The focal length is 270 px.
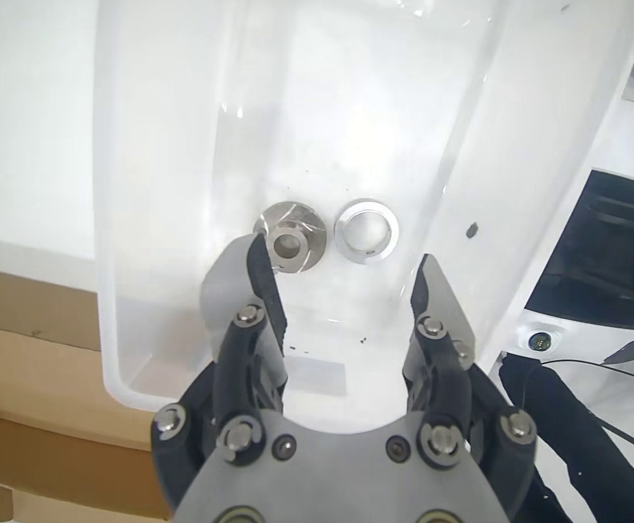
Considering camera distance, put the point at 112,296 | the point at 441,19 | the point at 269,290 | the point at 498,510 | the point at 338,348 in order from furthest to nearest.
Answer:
the point at 338,348
the point at 441,19
the point at 112,296
the point at 269,290
the point at 498,510

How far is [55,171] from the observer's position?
0.671 feet

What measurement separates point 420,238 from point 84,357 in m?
0.34

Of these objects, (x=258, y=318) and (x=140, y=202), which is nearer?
(x=258, y=318)

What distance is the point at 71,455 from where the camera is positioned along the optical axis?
28.9 centimetres

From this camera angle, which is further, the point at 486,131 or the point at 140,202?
the point at 486,131

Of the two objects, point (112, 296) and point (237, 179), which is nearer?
point (112, 296)

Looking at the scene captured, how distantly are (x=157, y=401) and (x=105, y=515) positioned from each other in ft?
0.75

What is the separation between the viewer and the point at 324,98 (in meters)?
0.18

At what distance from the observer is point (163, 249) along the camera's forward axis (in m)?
0.18

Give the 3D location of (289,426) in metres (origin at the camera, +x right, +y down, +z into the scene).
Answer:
(-0.006, 0.039, 0.064)

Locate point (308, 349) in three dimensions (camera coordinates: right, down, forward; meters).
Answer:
(-0.007, 0.074, 0.231)

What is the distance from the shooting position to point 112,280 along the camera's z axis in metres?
0.14

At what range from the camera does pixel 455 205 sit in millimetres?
211

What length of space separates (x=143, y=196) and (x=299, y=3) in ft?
0.50

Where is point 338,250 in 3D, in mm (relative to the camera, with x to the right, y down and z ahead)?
(18, -10, 229)

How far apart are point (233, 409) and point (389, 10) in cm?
23.1

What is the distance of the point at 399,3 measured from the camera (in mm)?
163

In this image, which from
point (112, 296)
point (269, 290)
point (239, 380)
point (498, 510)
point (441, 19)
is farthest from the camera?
point (441, 19)

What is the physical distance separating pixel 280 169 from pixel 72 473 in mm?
380

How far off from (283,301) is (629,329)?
0.83 meters

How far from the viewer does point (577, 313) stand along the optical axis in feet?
1.82

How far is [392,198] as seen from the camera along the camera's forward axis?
0.21 meters
